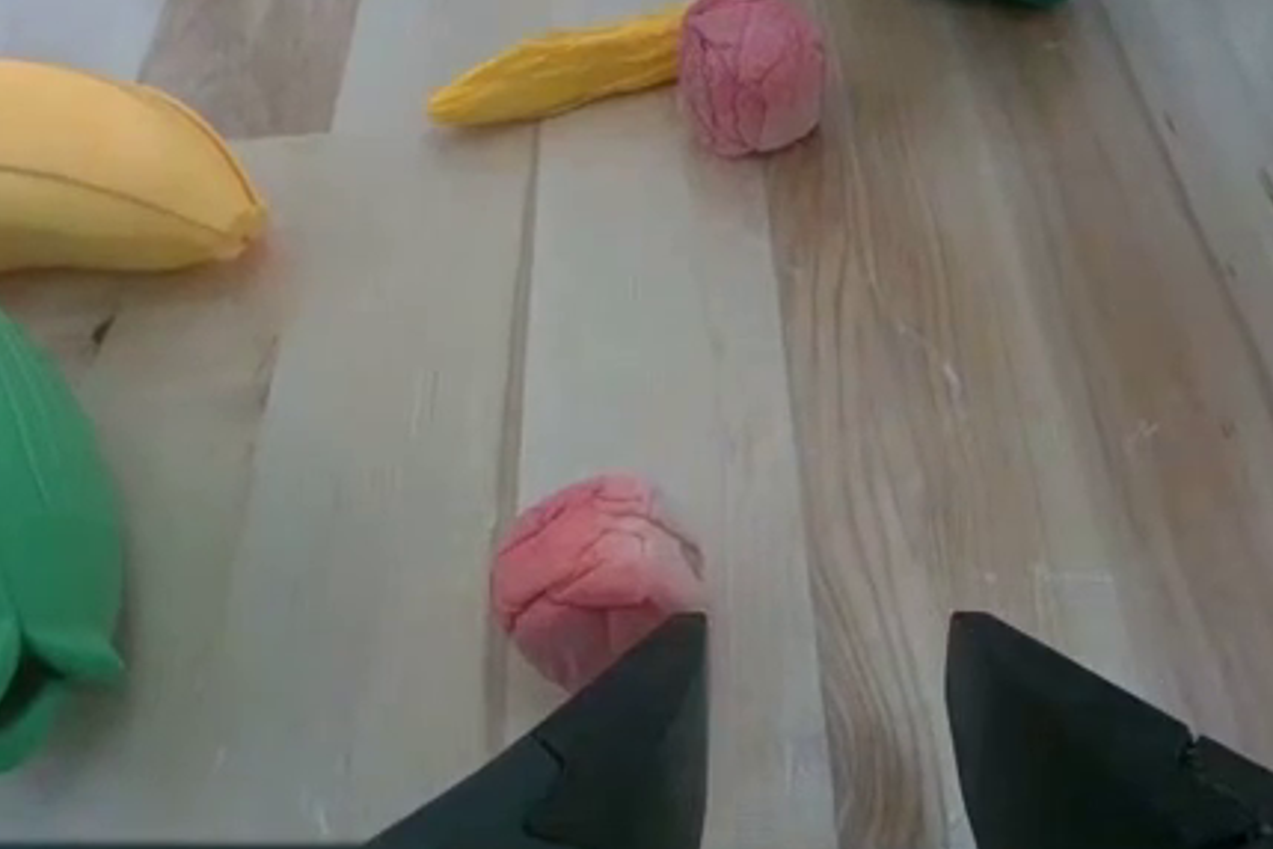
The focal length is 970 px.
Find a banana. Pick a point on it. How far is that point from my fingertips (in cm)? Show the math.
Where the fingertips would meet: pixel (835, 648), depth ≈ 10.9 cm
Banana: pixel (19, 164), depth ≈ 15.5 cm
Forward = object depth − fingertip depth = 15.5 − 10.9 = 4.6 cm
Right of the fingertips ≈ -12.8 cm
Down from the fingertips ≈ -7.0 cm
Distance = √(forward² + right² + down²) = √(4.6² + (-12.8)² + (-7.0)²) = 15.3 cm
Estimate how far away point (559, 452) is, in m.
0.155
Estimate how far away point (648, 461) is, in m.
0.154
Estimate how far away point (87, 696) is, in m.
0.136
